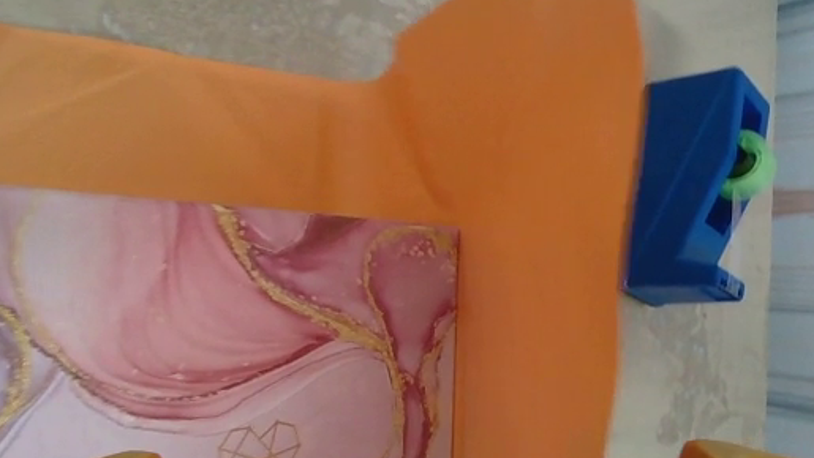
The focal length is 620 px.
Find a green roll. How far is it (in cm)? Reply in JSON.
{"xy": [753, 172], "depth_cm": 38.9}
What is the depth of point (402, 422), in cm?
19.8
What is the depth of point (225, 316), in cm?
16.3
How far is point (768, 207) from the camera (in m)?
0.603
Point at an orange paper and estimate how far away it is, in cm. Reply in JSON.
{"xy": [198, 131], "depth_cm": 22.8}
